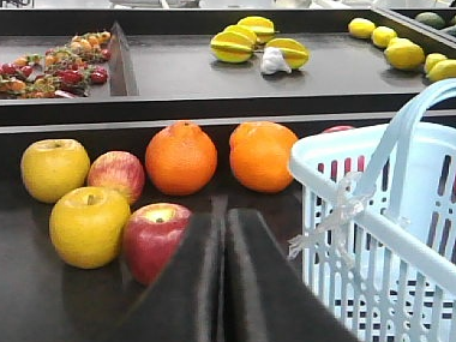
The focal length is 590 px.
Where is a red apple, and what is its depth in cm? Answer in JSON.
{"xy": [156, 225], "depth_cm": 57.1}
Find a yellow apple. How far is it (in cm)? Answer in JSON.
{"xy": [54, 165], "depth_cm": 70.9}
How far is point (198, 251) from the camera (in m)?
0.097
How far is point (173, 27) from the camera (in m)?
1.583
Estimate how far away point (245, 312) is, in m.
0.082
